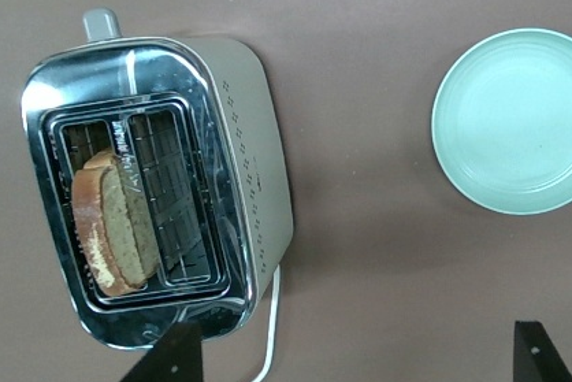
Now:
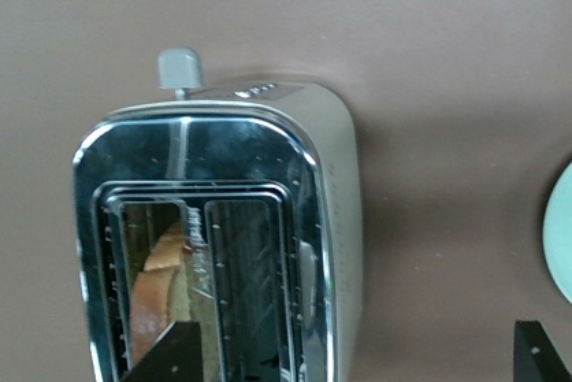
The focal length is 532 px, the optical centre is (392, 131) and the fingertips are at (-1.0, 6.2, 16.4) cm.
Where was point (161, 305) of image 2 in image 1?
[95, 188]
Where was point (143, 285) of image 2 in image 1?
[79, 176]
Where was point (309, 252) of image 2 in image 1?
[209, 145]
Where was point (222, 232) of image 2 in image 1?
[146, 144]
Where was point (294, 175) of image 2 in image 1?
[189, 85]
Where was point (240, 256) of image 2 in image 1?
[161, 161]
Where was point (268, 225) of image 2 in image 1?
[176, 129]
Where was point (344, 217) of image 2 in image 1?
[249, 128]
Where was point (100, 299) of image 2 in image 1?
[55, 204]
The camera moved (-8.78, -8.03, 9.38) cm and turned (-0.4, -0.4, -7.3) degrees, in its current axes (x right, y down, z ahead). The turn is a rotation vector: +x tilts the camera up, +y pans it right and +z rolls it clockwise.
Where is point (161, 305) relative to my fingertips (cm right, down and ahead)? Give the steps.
Match in image 1: (95, 188)
Lens distortion: small
Corrected for the turn = (95, 188) rotated by (0.4, 0.4, 7.3) degrees = (95, 146)
Parallax in y = 146 - 305 = -159 px
Pixels from centre = 146 - 131 = 15 px
Depth = (focal length * move down - pixels from centre * move ahead) / parallax = (532 * (-8.03) - 15 * 9.38) / (-159) = (-4271.96 - 140.7) / (-159) = -4412.66 / (-159) = 27.8 cm
Right of the camera: about -12.2 cm
Down from the camera: about 9.1 cm
Offset = (right, down, depth) - fingertips = (-12.2, 9.1, 27.8) - (-1.0, 6.2, 16.4) = (-11.2, 2.9, 11.4) cm
Would the fingertips close on that exact spot? no
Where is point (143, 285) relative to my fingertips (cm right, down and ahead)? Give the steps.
Match in image 1: (79, 176)
Lens distortion: small
Corrected for the turn = (79, 176) rotated by (0.4, 0.4, 7.3) degrees = (81, 132)
Parallax in y = 132 - 285 = -153 px
Pixels from centre = 132 - 131 = 1 px
Depth = (focal length * move down - pixels from centre * move ahead) / parallax = (532 * (-8.03) - 1 * 9.38) / (-153) = (-4271.96 - 9.38) / (-153) = -4281.34 / (-153) = 28.0 cm
Right of the camera: about -13.3 cm
Down from the camera: about 8.2 cm
Offset = (right, down, depth) - fingertips = (-13.3, 8.2, 28.0) - (-1.0, 6.2, 16.4) = (-12.3, 2.0, 11.6) cm
Would the fingertips close on that exact spot? no
